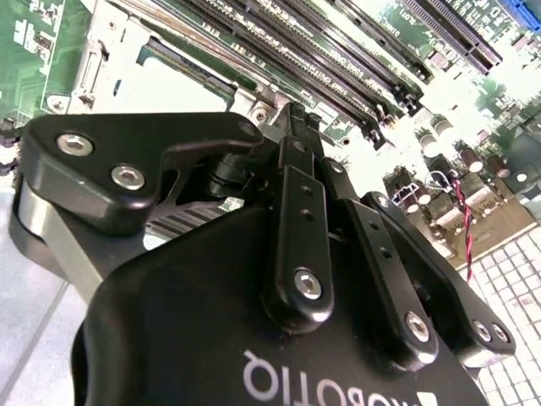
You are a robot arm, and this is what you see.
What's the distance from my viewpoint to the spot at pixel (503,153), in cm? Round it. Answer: ~17 centimetres
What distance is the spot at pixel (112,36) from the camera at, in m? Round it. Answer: ~0.13 metres
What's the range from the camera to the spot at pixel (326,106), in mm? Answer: ~155 millimetres
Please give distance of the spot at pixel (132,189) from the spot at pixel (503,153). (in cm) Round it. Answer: ~18 centimetres
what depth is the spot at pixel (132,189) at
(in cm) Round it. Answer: ~7 centimetres
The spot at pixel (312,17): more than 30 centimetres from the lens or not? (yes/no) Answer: no
